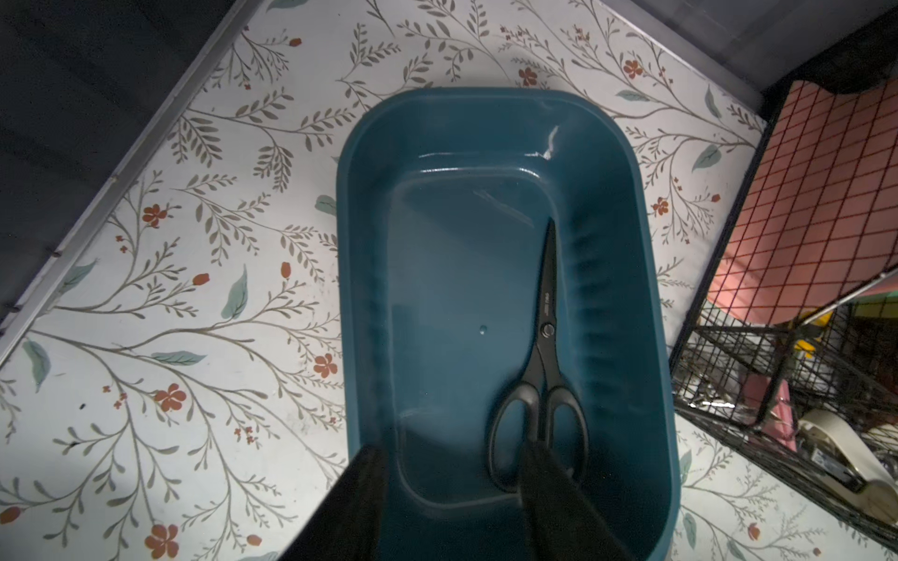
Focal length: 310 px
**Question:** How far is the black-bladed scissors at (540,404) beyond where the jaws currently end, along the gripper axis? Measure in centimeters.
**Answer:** 9.5cm

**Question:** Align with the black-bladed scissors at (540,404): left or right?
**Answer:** right

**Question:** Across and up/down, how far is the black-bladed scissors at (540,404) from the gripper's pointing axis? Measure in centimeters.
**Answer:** 6.4cm right, 8.2cm down

